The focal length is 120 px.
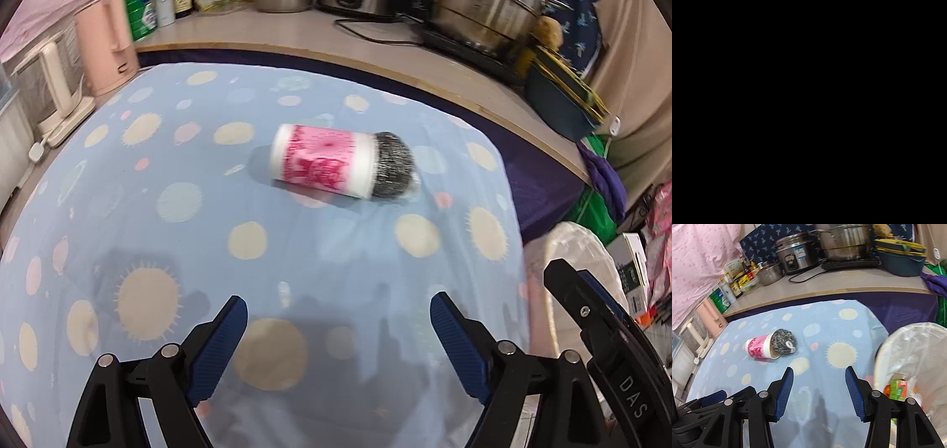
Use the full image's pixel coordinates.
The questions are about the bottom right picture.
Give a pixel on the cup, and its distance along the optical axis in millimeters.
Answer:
(759, 347), 271 millimeters

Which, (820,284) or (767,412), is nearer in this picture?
(767,412)

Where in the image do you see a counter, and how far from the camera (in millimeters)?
(838, 284), 416 millimeters

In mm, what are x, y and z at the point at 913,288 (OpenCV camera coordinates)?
(334, -159, 279)

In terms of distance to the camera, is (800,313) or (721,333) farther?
(721,333)

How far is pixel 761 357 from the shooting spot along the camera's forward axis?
0.933ft

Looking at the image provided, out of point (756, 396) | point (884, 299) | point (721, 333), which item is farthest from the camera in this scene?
point (721, 333)

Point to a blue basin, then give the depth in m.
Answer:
[903,262], 0.300 m

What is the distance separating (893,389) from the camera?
258mm

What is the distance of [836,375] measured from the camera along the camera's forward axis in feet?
0.722

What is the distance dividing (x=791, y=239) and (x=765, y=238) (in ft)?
1.489

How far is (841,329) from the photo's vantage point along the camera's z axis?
29.6cm

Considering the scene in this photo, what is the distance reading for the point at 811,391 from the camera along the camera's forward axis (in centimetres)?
21.1

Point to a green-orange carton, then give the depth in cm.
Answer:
(898, 390), 24.8 cm

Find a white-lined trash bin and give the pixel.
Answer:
[939, 357]

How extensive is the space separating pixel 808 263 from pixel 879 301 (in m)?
0.477

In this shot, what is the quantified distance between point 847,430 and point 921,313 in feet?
1.958

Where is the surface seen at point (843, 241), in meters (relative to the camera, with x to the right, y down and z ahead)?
(0.140, -0.417, 0.421)

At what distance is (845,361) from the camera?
0.772 feet

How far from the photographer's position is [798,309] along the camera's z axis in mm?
423

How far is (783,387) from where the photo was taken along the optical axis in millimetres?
88

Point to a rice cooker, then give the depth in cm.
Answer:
(796,256), 62.1 cm

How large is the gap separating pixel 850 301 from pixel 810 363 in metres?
0.242
